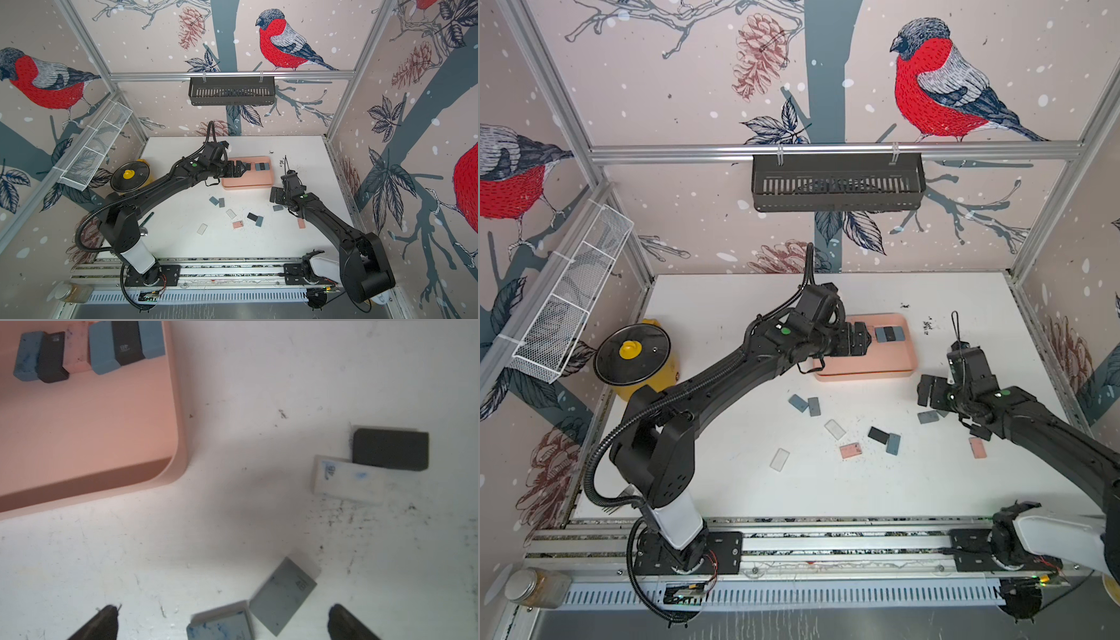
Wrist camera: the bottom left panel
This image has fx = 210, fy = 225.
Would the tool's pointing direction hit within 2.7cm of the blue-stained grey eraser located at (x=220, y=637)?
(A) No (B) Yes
(A)
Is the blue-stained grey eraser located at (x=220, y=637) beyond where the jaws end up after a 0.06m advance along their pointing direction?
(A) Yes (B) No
(B)
